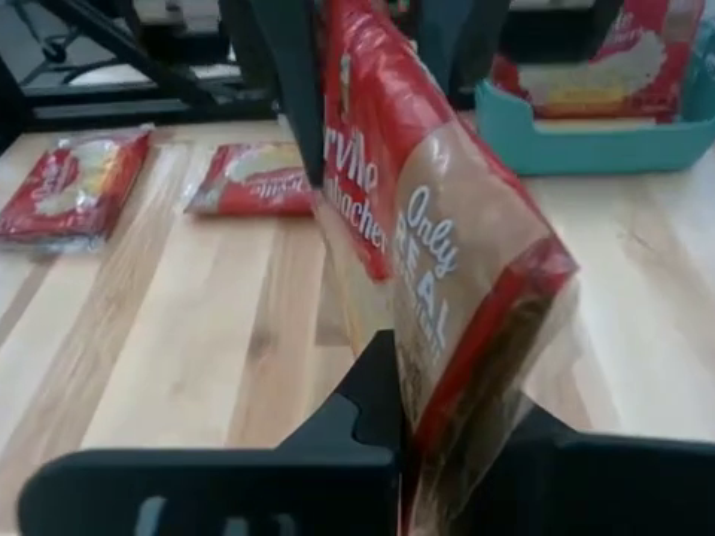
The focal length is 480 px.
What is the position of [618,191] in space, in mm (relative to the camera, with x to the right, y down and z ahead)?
(213, -63, 393)

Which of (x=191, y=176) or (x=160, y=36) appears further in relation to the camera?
(x=191, y=176)

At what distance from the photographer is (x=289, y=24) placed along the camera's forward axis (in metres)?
0.141

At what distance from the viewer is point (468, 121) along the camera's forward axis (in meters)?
0.481

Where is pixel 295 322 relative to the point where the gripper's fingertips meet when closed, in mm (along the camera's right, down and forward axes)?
(-52, 18, 217)

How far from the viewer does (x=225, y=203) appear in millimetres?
401

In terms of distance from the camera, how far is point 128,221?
1.358 ft

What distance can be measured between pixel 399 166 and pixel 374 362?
3.5 cm

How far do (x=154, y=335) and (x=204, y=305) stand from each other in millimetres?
39

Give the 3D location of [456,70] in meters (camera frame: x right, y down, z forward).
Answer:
(0.031, -0.061, 0.149)

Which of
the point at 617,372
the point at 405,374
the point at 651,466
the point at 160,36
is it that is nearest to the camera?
the point at 651,466

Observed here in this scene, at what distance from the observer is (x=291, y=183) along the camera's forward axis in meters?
0.408

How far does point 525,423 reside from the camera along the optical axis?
0.065m

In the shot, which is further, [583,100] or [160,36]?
[583,100]

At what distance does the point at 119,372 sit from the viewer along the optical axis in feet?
1.015

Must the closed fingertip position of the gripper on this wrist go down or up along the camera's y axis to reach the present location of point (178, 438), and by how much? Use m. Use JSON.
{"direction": "down", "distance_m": 0.079}

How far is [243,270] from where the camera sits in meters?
0.365

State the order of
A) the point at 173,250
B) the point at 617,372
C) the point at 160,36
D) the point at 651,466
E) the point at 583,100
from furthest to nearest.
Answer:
1. the point at 583,100
2. the point at 173,250
3. the point at 617,372
4. the point at 160,36
5. the point at 651,466

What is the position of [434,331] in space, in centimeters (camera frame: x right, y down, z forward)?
(1.0, 0.8, 6.5)

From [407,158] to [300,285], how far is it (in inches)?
11.16

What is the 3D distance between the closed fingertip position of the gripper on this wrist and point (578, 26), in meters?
0.163

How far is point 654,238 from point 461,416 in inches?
14.14

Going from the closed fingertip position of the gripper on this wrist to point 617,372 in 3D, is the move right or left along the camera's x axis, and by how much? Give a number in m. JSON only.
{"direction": "right", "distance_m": 0.142}

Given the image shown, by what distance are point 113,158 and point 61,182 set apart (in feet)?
0.162

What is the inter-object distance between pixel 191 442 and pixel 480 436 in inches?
9.93

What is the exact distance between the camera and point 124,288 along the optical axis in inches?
14.19

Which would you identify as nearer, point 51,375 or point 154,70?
point 51,375
